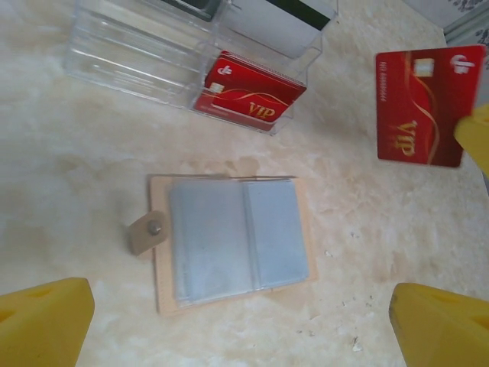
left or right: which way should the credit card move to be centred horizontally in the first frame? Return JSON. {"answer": "left"}
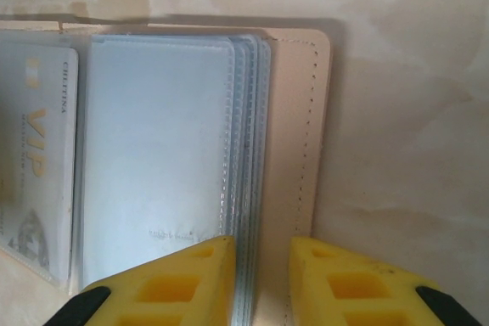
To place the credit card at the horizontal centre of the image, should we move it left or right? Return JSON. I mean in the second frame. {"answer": "right"}
